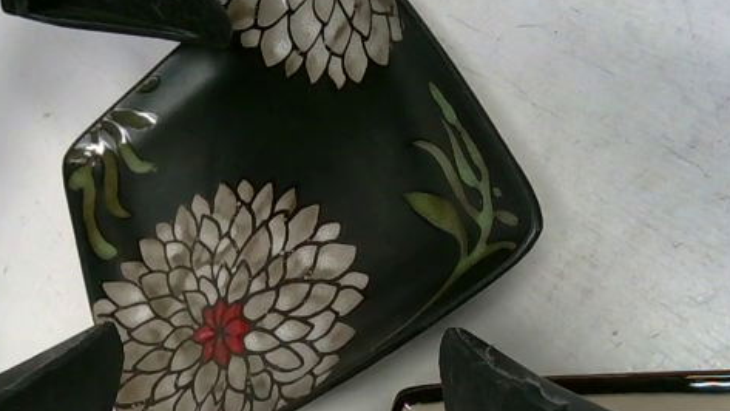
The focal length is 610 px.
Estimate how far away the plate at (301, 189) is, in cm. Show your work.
Actual size ~ 19.3 cm
Opposite edges: (94, 313), (454, 69)
Size in the image = sqrt((454 - 94)**2 + (313 - 69)**2) = 435 px
Distance = focal length * actual size / size in the image = 610 * 19.3 / 435 = 27.1 cm
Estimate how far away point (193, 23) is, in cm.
24.5
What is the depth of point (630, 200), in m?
0.207
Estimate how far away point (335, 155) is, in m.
0.262
